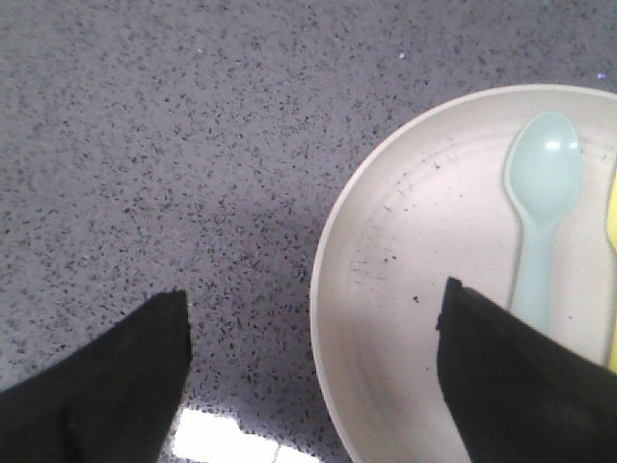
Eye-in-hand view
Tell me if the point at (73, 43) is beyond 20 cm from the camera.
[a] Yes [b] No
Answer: a
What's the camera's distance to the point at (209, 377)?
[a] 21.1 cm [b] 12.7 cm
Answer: a
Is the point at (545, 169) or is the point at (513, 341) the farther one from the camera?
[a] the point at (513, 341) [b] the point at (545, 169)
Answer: b
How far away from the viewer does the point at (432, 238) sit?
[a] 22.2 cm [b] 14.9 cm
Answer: a
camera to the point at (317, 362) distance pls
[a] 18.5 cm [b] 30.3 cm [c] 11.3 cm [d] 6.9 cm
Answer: a
